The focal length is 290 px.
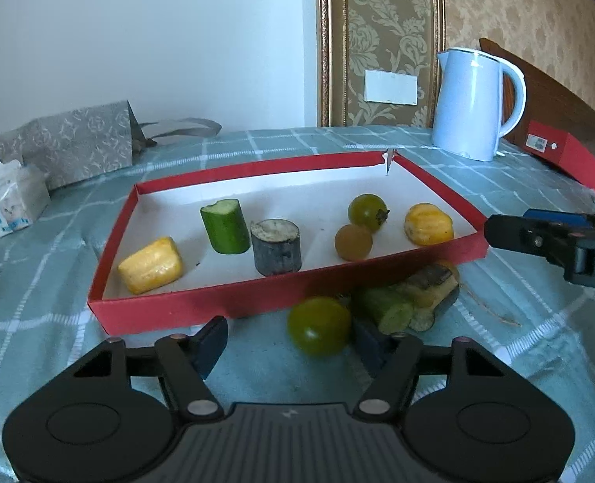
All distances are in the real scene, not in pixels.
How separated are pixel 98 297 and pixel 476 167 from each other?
0.583 metres

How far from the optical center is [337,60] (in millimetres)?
621

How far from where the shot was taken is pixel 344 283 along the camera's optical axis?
7.13 inches

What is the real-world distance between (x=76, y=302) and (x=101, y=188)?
0.257m

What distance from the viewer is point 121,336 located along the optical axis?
6.24 inches

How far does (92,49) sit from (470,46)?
1.162m

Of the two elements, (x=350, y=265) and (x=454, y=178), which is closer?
(x=350, y=265)

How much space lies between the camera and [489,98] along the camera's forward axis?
0.447 meters

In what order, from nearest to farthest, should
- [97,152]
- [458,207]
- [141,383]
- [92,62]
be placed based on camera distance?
[141,383]
[458,207]
[97,152]
[92,62]

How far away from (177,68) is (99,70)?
0.215m

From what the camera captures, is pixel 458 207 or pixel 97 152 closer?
pixel 458 207

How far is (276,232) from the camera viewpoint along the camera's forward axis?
0.203 metres

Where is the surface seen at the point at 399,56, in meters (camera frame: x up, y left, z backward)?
(0.511, -0.283, -0.655)

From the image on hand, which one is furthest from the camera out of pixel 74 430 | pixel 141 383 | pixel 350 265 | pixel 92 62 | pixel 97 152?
pixel 92 62

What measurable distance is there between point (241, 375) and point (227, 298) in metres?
0.045

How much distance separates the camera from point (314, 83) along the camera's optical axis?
2.181 feet

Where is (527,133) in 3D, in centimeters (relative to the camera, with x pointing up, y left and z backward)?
(32.5, -67.5, -61.9)

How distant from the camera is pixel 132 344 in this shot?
0.156 metres

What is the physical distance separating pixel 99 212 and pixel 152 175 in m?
0.116

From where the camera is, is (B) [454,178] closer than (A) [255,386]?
No

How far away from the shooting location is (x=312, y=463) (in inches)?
1.67

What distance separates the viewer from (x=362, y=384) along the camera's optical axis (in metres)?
0.142

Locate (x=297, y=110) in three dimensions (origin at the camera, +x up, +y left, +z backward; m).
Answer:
(0.364, -0.002, -0.758)
